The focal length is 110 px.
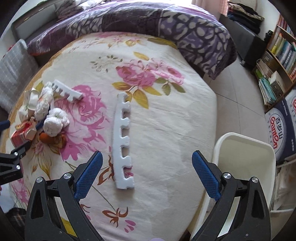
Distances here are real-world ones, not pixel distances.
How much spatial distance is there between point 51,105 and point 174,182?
273 mm

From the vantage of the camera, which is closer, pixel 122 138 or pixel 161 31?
pixel 122 138

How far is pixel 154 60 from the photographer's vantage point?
24.4cm

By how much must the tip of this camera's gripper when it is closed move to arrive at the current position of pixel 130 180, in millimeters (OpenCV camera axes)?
(-24, 39, 2)

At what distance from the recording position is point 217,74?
0.405 metres

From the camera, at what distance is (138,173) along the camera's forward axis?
0.145m

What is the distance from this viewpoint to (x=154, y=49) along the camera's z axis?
0.269 meters

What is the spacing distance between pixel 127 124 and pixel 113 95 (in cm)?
7.1

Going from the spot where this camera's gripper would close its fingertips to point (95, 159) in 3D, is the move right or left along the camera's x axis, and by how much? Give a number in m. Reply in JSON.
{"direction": "left", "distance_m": 0.050}

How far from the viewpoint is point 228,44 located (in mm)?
294

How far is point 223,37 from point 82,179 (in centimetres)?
52.9

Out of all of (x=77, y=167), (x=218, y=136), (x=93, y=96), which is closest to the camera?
(x=77, y=167)

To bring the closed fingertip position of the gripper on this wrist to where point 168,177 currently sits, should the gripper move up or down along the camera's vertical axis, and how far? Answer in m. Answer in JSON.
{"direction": "down", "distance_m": 0.041}

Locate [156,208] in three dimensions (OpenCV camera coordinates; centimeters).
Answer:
(1.1, 11.9, 12.3)

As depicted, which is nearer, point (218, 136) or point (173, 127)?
point (173, 127)

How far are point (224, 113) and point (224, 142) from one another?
429mm

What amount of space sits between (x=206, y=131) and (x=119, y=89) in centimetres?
17.2

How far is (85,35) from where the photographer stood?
1.218 feet

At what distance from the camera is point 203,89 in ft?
0.700

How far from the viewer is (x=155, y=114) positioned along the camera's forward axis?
0.599ft

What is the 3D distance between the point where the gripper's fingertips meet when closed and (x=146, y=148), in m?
0.031

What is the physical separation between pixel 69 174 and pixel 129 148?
10.0 centimetres

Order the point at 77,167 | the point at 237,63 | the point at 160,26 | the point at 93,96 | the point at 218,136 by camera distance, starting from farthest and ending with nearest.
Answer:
the point at 237,63 > the point at 218,136 > the point at 160,26 > the point at 93,96 > the point at 77,167

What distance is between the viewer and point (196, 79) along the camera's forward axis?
0.802ft

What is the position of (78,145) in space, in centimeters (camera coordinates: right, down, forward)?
(-11.2, 4.0, 15.8)

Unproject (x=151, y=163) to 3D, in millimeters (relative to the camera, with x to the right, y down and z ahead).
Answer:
(4, 59, 151)

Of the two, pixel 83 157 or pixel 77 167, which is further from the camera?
pixel 83 157
